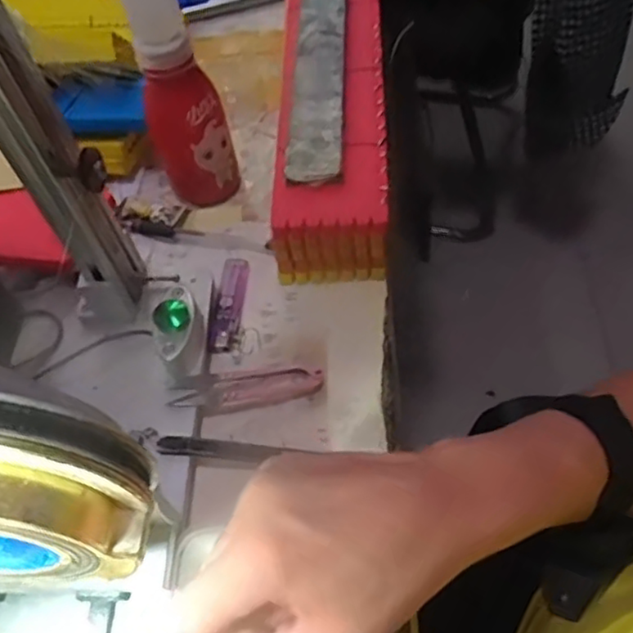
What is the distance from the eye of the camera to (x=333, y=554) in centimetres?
26.3

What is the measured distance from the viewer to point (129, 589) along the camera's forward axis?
345 mm

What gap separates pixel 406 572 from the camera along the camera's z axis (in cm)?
26.5

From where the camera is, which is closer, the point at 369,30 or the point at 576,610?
the point at 576,610

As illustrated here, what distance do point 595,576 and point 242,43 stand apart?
57.8cm

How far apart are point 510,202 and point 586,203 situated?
0.173 metres

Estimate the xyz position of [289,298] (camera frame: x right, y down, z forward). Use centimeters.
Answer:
(-2.0, -1.3, 49.4)

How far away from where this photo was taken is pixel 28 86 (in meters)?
0.347

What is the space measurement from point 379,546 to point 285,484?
0.050 meters

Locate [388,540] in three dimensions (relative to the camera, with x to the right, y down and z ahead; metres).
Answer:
(0.030, 0.095, 0.269)

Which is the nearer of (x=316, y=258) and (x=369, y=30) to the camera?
(x=316, y=258)

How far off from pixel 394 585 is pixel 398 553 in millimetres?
13

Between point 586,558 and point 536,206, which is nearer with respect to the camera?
point 586,558

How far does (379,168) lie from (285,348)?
147 millimetres

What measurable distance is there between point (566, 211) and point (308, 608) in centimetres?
133.0

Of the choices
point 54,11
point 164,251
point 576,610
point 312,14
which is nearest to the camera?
point 576,610

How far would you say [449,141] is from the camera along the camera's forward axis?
123.7 cm

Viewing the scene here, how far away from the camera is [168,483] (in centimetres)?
39.4

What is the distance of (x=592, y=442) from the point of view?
0.330 m

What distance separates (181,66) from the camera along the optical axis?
18.79 inches

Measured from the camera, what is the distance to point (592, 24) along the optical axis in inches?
37.27

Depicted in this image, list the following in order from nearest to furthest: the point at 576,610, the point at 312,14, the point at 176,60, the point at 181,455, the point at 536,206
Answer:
the point at 576,610 < the point at 181,455 < the point at 176,60 < the point at 312,14 < the point at 536,206

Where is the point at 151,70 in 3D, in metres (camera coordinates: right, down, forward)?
(-0.115, -0.171, 0.475)
